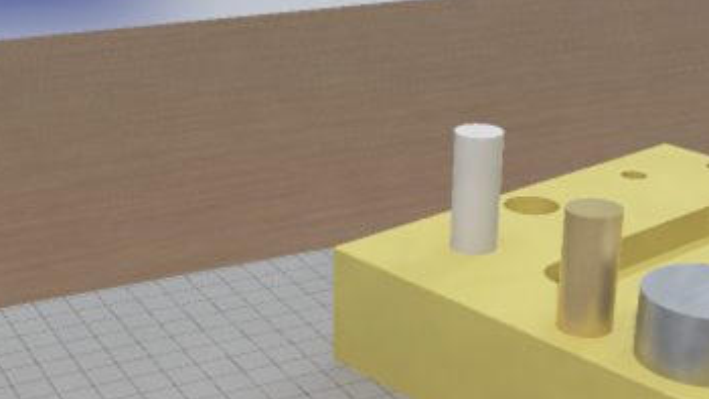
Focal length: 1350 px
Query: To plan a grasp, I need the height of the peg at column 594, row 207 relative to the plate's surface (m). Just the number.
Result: 0.04
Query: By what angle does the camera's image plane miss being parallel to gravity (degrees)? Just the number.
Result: 20
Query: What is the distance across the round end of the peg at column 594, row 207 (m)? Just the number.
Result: 0.02
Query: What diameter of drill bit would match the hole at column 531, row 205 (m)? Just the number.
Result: 0.02
